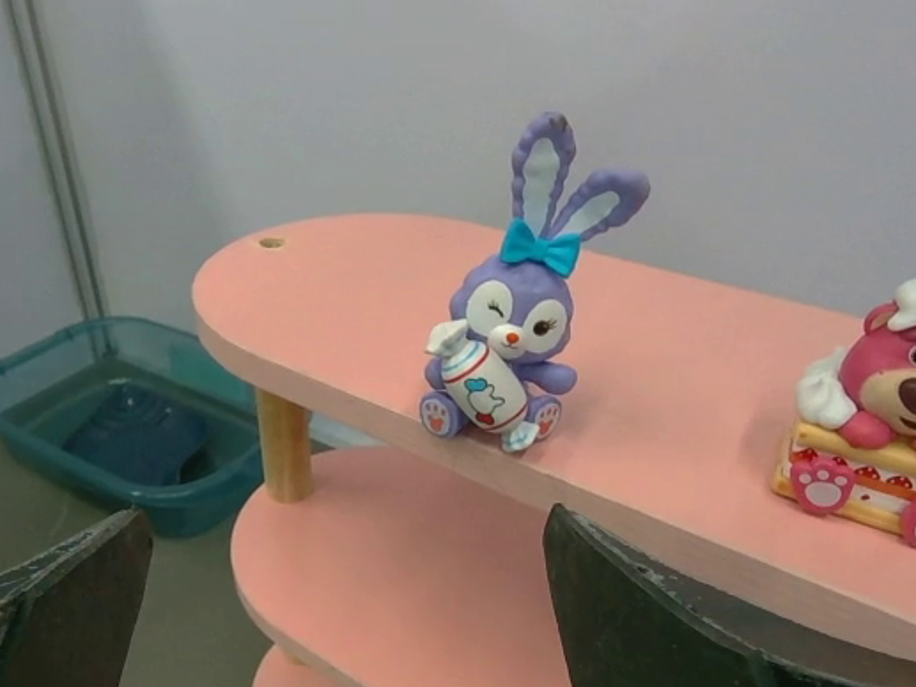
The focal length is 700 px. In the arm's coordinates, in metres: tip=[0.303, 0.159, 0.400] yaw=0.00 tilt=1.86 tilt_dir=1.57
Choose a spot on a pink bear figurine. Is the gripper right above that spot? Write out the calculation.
Pink bear figurine: at (867, 393)
Where the gripper would land: (346, 614)
Gap right in the image ≈ 0.133 m
Gap up in the image ≈ 0.038 m
Image right, in the arm's axes = (cos(yaw), sin(yaw)) = (cos(0.00), sin(0.00)) = (1.000, 0.000)
Image up, in the arm's axes = (-sin(yaw), cos(yaw)) = (0.000, 1.000)
Move = gap right * image right + gap up * image up = 0.133 * (1.000, 0.000) + 0.038 * (0.000, 1.000) = (0.133, 0.038) m
New position = tip + move = (0.303, 0.159) + (0.133, 0.038) = (0.436, 0.197) m
Length of the move = sqrt(0.133^2 + 0.038^2) = 0.138 m
Lined up (within 0.02 m)? 0.138 >= 0.02, so no
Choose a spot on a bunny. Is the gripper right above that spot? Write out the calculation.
Bunny: at (512, 300)
Where the gripper would land: (346, 614)
Gap right in the image ≈ 0.045 m
Gap up in the image ≈ 0.070 m
Image right, in the arm's axes = (cos(yaw), sin(yaw)) = (cos(0.00), sin(0.00)) = (1.000, 0.000)
Image up, in the arm's axes = (-sin(yaw), cos(yaw)) = (0.000, 1.000)
Move = gap right * image right + gap up * image up = 0.045 * (1.000, 0.000) + 0.070 * (0.000, 1.000) = (0.045, 0.070) m
New position = tip + move = (0.303, 0.159) + (0.045, 0.070) = (0.348, 0.229) m
Length of the move = sqrt(0.045^2 + 0.070^2) = 0.083 m
Lined up (within 0.02 m)? 0.083 >= 0.02, so no
